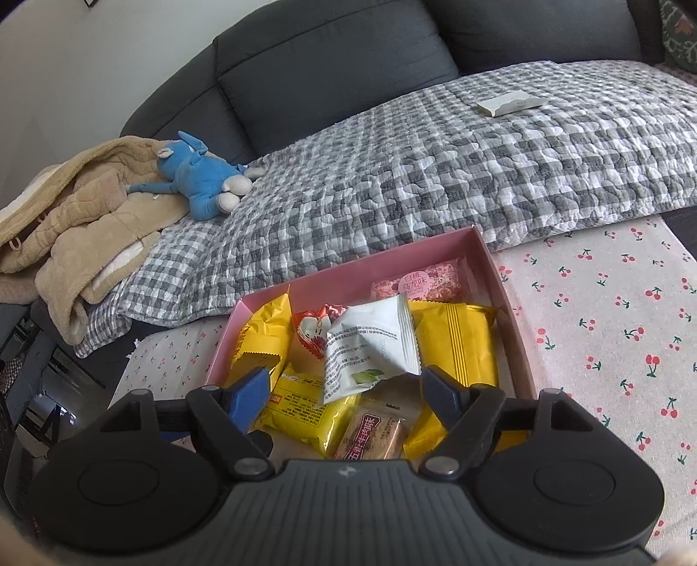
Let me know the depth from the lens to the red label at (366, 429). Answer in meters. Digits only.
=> 0.20
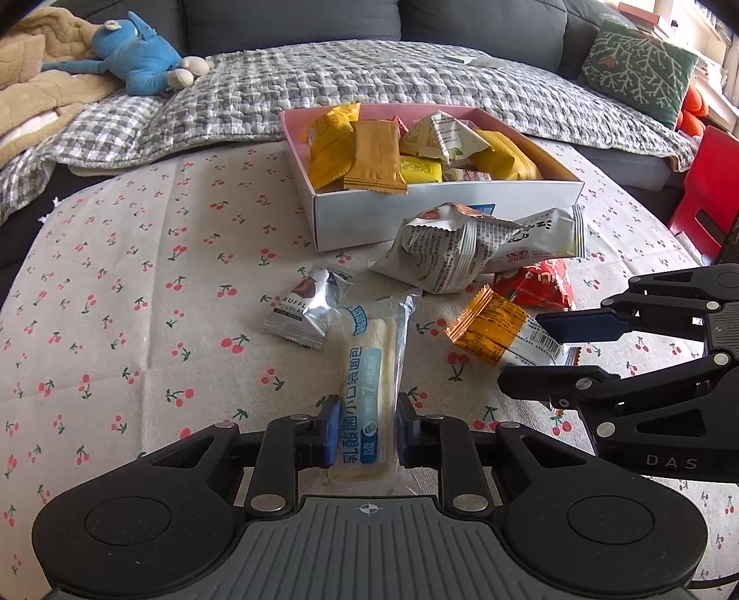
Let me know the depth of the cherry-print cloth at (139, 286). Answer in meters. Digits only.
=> 0.22
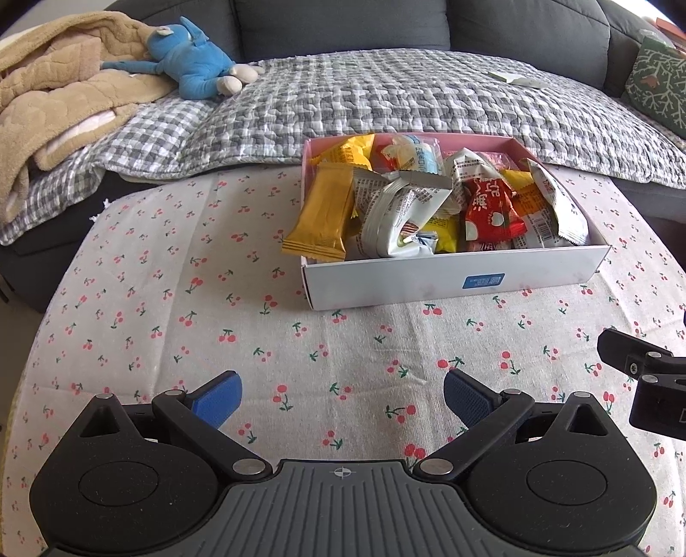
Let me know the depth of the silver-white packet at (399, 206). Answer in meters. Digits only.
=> 0.19
